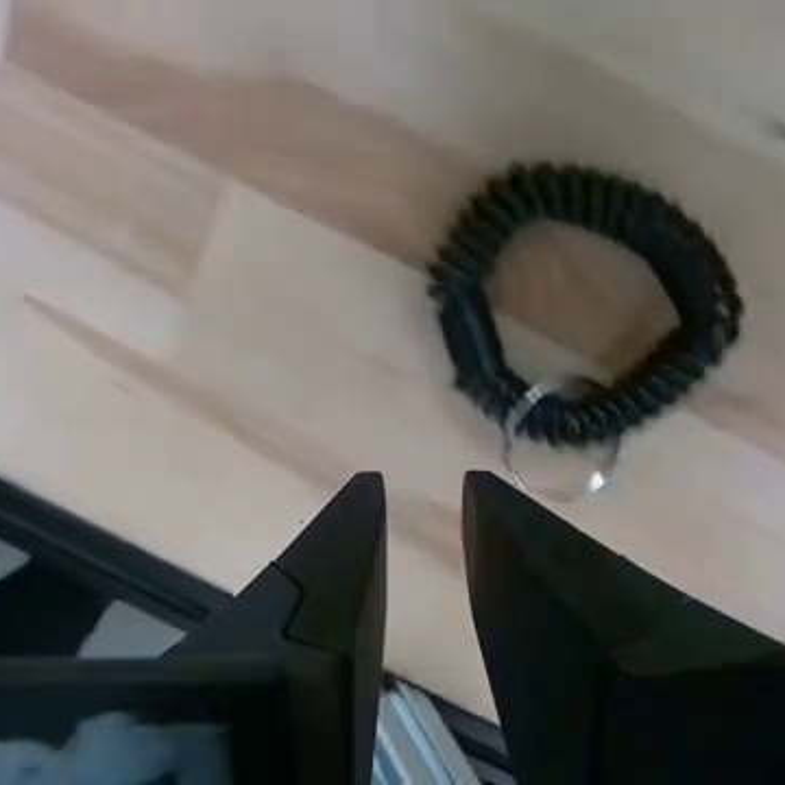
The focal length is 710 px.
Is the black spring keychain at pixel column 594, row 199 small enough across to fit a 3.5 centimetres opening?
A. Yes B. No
B
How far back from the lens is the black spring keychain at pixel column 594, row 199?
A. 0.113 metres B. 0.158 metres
A
